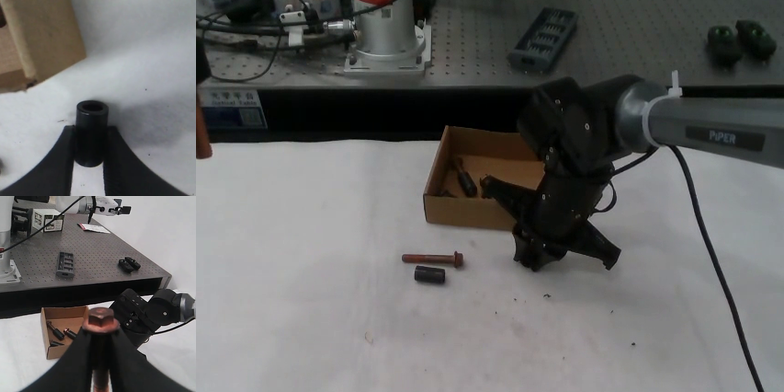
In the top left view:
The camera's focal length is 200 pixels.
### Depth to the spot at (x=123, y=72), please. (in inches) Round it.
About 4 in

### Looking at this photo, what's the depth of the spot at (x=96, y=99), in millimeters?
About 117 mm

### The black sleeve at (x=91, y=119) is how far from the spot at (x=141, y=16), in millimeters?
About 56 mm

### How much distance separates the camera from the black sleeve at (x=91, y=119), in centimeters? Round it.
About 10 cm

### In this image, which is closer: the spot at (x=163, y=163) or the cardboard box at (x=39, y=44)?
The cardboard box at (x=39, y=44)

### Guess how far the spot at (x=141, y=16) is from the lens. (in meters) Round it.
About 0.10 m

